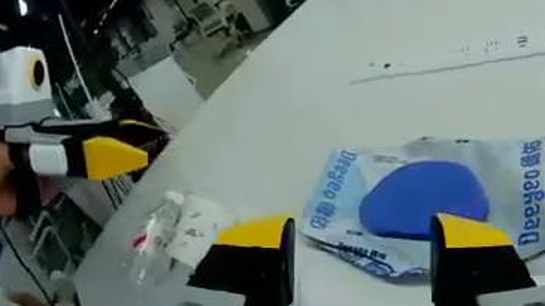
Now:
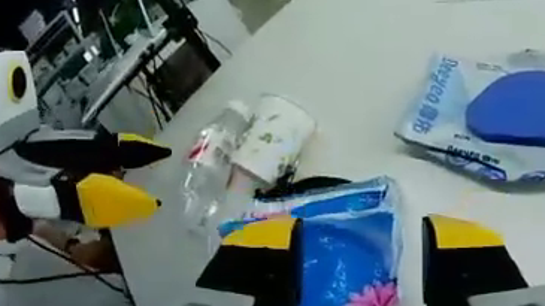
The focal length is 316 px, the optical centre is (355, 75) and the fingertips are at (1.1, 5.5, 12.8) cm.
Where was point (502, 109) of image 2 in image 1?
[393, 204]
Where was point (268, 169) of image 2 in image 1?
[194, 259]
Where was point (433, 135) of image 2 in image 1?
[329, 230]
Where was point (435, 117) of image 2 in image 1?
[331, 212]
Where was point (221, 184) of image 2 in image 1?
[163, 269]
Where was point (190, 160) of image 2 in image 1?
[135, 248]
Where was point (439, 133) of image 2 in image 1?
[334, 229]
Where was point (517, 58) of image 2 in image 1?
[413, 148]
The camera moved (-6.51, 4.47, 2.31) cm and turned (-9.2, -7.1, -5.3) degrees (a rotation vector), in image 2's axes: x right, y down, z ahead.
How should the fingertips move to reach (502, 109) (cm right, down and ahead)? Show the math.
In image 1: (393, 204)
Lens distortion: too large to triangulate
Depth by eye ≈ 23.4 cm
Right of the camera ≈ 11.9 cm
Down from the camera ≈ 2.7 cm
Offset = (right, down, depth) − fingertips = (11.9, 2.7, 23.4) − (1.1, 5.5, 12.8) = (10.8, -2.8, 10.6) cm
Would closing now pinch that exact spot? no
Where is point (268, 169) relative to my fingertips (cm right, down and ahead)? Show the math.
In image 1: (194, 259)
Lens distortion: too large to triangulate
Depth by eye ≈ 27.5 cm
Right of the camera ≈ -8.0 cm
Down from the camera ≈ 8.6 cm
Offset = (right, down, depth) − fingertips = (-8.0, 8.6, 27.5) − (1.1, 5.5, 12.8) = (-9.1, 3.1, 14.7) cm
Would closing now pinch that exact spot? no
